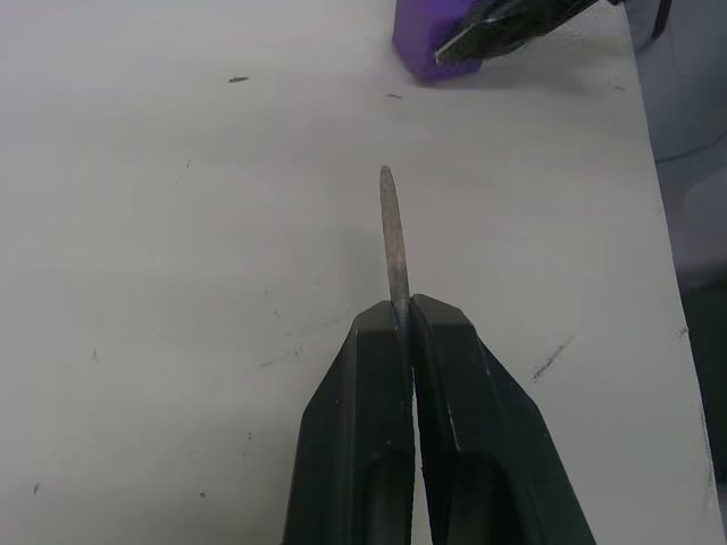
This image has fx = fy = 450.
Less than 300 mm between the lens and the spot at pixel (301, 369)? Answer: Yes.
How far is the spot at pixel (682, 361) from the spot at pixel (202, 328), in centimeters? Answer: Approx. 14.1 cm.
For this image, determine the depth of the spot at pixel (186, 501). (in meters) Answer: Approx. 0.106 m.
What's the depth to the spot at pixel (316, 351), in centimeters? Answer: Approx. 12.7 cm.
